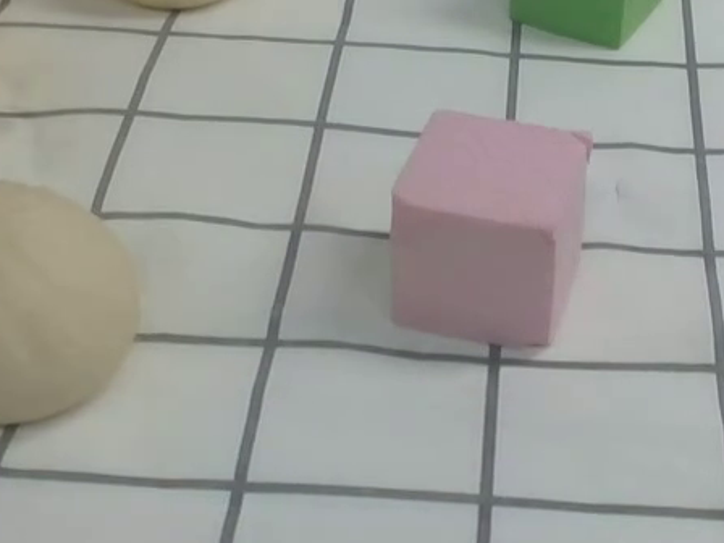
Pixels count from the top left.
What is the depth value of the surface at (x=296, y=180)?
362 millimeters
Based on this photo, what's the distance between the surface at (x=165, y=328) and the surface at (x=443, y=492)?
77 millimeters
Estimate how far from the lens the surface at (x=165, y=328) is.
322 millimeters
Find the distance between the surface at (x=537, y=201) and the camera.
297 millimeters
How much is the distance from the surface at (x=2, y=412) to the surface at (x=345, y=333)?
73 millimeters
